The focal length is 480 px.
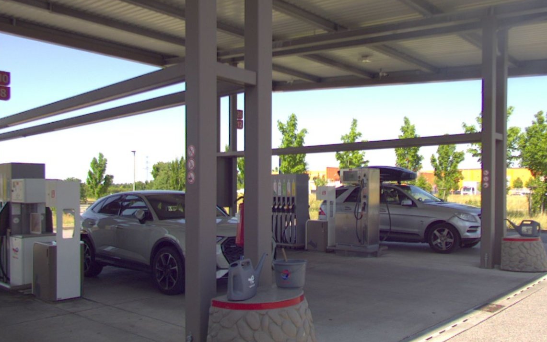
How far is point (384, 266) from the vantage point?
9.48 meters

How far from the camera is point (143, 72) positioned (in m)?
4.54

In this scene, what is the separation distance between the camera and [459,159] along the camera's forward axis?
3220 cm

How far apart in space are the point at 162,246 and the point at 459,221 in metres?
7.30

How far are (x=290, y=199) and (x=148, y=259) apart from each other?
5944mm

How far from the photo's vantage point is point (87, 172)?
3921cm

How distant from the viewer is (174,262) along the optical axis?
683 cm

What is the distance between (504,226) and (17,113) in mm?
8803

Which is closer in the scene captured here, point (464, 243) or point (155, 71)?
point (155, 71)

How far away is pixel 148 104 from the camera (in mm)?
5721

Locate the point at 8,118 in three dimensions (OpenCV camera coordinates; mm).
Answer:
(-3861, -746, 6946)

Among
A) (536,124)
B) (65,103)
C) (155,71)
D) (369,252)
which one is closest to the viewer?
(155,71)

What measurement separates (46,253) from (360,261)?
6.57 metres

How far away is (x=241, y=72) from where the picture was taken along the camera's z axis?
4.29m

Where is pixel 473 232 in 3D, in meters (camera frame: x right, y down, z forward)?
(4.69, 1.40, 11.25)

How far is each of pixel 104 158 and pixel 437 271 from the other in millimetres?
35964

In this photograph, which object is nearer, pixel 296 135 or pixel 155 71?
pixel 155 71

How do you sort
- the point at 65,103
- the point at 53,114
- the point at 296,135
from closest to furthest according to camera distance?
the point at 65,103
the point at 53,114
the point at 296,135

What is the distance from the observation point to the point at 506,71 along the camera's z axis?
9.59m

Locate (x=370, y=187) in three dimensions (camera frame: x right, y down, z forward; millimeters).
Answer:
(2236, 375, 11072)

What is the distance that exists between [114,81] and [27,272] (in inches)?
148

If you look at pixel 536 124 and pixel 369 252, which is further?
pixel 536 124

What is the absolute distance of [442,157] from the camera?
32540 millimetres
